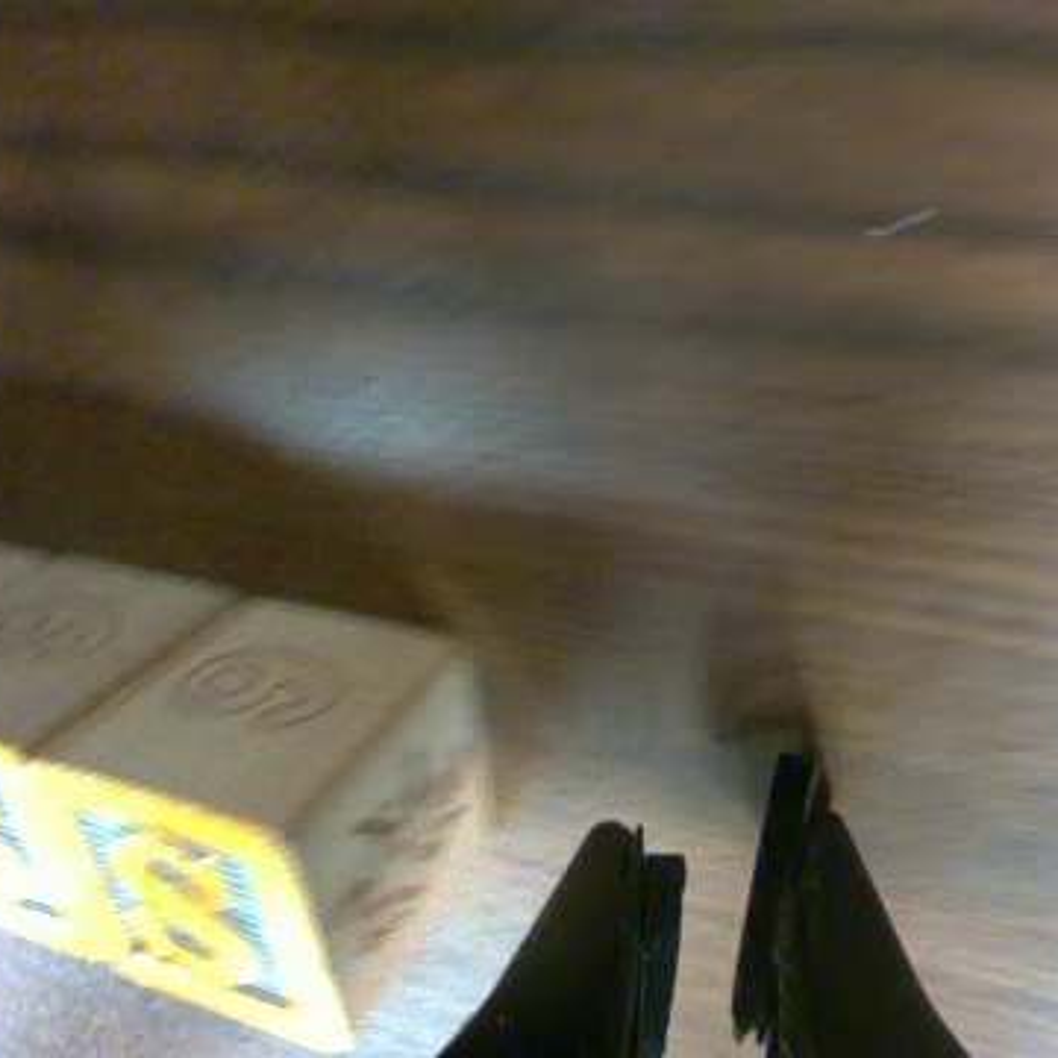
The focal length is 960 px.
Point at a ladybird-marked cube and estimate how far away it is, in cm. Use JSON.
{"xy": [271, 783], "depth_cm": 8.6}
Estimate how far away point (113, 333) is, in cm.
10.3
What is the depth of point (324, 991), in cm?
8.8
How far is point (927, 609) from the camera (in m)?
0.084
